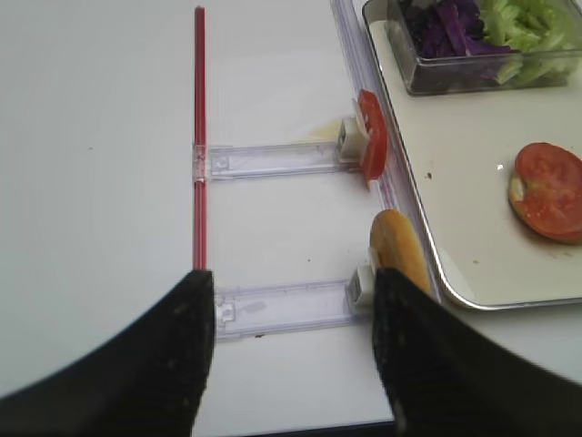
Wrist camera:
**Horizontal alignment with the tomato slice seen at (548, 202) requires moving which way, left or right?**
right

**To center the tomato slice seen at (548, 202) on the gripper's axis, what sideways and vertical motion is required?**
8.5 inches to the right, 2.8 inches down

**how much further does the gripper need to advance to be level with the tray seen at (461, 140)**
12.6 inches

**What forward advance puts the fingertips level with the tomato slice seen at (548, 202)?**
9.6 inches

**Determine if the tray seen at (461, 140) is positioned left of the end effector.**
no

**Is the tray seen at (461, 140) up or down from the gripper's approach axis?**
down

